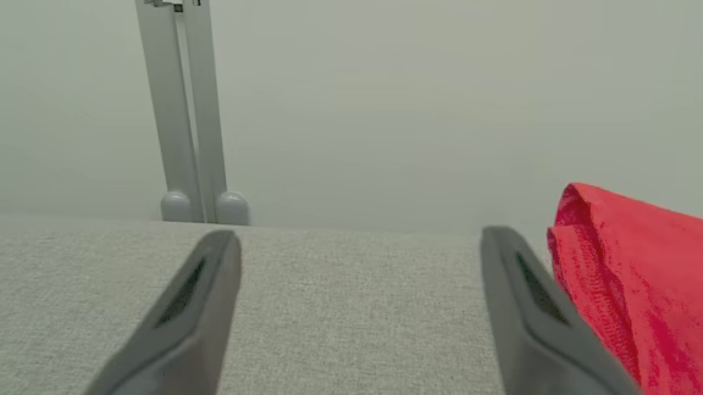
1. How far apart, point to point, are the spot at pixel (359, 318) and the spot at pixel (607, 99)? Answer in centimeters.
Approx. 46.6 cm
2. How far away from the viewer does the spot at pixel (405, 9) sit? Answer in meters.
Approx. 0.644 m
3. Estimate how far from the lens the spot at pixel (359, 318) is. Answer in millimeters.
Approx. 344 mm
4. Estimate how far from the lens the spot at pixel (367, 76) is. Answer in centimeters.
Approx. 68.2 cm
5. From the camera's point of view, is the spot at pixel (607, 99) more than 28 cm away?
Yes
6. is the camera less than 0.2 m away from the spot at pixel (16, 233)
No
